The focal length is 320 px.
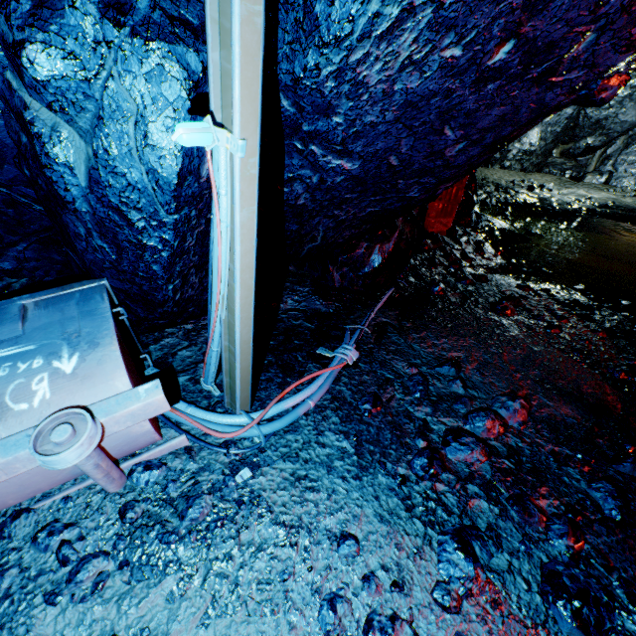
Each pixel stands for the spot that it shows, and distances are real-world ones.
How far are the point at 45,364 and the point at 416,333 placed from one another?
3.27m

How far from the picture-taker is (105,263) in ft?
7.49

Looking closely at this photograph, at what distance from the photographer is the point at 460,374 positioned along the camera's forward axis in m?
3.14

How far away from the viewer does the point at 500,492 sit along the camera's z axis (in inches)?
86.5

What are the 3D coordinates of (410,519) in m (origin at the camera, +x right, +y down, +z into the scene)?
(0.58, 1.27, 2.00)

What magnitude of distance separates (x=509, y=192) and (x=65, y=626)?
1223 cm

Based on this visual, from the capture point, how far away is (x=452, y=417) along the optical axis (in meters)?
2.68

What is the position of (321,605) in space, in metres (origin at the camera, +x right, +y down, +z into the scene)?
(0.02, 1.47, 1.63)

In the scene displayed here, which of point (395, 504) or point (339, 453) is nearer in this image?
point (395, 504)

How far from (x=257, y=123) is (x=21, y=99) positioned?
127 cm

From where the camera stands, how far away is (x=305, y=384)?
2.85 m

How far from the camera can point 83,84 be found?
4.86 ft

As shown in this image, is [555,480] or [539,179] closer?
[555,480]

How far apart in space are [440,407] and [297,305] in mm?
1964

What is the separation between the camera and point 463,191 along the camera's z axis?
239 inches

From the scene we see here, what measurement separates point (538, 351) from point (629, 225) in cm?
905

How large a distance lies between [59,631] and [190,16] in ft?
9.62

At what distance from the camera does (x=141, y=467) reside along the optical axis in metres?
2.08

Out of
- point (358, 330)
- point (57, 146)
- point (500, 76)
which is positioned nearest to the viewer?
point (500, 76)

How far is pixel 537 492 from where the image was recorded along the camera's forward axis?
87.5 inches

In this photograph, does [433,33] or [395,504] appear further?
[395,504]

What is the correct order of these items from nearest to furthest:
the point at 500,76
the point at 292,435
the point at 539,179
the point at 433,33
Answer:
the point at 433,33 → the point at 500,76 → the point at 292,435 → the point at 539,179

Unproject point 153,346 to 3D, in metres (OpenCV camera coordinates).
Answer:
(-1.58, 0.27, 3.06)
